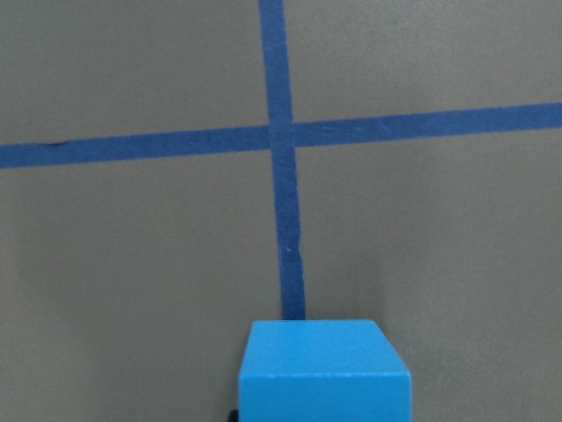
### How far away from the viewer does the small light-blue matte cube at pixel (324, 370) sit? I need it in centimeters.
11.7 cm

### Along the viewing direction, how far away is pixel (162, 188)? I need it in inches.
6.8 in

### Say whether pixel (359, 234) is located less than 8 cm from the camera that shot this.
No

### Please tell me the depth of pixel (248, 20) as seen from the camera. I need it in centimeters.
16.8 cm

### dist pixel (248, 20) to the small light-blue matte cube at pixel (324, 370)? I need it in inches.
5.4 in

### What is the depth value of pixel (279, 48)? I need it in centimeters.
16.8 cm

